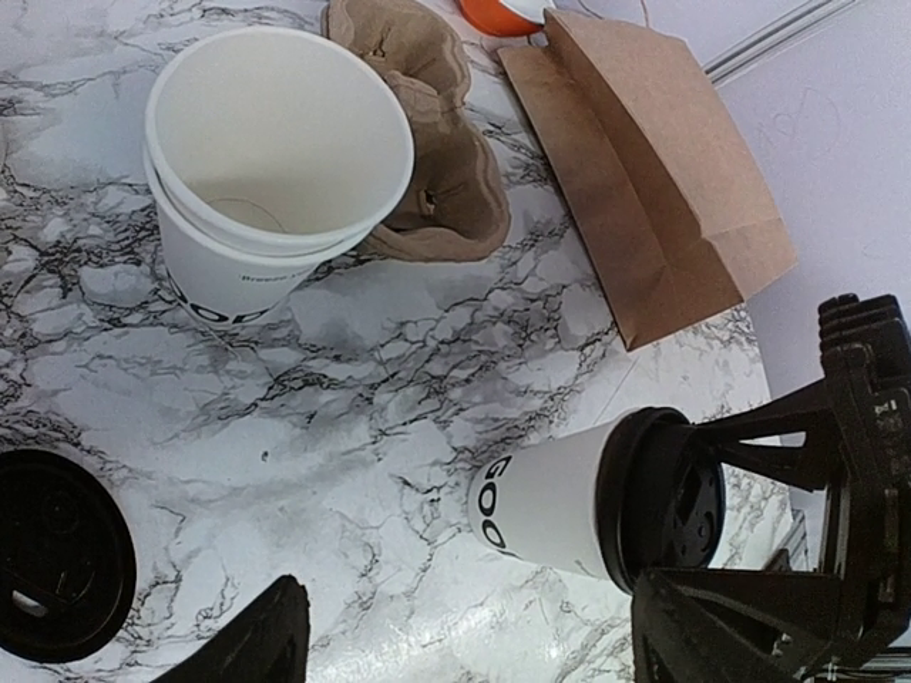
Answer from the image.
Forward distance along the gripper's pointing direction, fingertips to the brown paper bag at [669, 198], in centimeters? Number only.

29.8

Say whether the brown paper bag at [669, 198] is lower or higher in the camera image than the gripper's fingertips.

higher

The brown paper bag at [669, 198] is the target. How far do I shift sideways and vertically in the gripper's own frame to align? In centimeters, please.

right: 15.9; up: 5.4

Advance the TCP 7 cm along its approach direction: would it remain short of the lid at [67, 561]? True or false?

false

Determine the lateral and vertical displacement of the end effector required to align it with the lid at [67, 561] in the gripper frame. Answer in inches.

left: 6.8; down: 2.2

